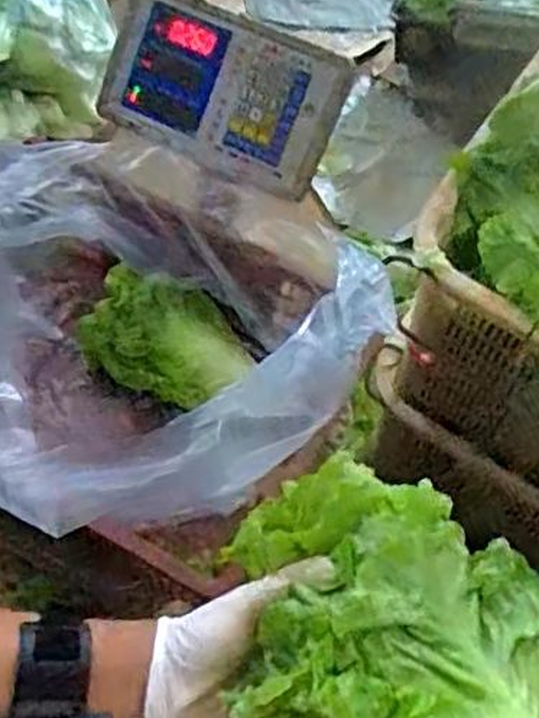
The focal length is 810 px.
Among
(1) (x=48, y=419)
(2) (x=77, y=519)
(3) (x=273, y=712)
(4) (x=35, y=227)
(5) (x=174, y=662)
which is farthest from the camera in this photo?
(1) (x=48, y=419)

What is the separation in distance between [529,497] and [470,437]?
0.397 feet

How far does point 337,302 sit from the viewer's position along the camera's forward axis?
61.1 centimetres

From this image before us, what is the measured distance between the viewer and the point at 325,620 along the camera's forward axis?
38.6cm

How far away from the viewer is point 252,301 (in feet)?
2.77

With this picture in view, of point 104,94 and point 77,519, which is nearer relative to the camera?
point 77,519

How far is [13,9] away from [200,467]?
1349mm

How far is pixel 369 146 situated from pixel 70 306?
1171 millimetres

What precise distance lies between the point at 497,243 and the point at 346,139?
3.536 ft

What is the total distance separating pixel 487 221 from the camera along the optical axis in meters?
0.92

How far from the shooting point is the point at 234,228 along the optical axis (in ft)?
2.55

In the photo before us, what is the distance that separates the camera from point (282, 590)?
1.395ft

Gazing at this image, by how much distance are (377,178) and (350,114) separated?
0.21 m

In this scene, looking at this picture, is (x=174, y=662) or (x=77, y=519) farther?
(x=77, y=519)

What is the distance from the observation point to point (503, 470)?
1.15 meters

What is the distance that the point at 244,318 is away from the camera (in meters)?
0.86

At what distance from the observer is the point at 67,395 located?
85.5 cm

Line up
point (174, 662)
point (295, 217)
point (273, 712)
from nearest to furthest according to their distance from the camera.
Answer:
point (273, 712), point (174, 662), point (295, 217)

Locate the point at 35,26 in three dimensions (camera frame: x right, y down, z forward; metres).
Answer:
(-0.489, -0.696, 1.662)

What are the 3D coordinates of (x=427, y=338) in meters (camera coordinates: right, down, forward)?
(0.207, -0.028, 1.061)

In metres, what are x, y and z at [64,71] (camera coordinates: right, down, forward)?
(-0.443, -0.622, 1.722)

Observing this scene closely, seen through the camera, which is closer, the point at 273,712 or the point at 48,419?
the point at 273,712

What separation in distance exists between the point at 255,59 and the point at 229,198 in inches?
5.54
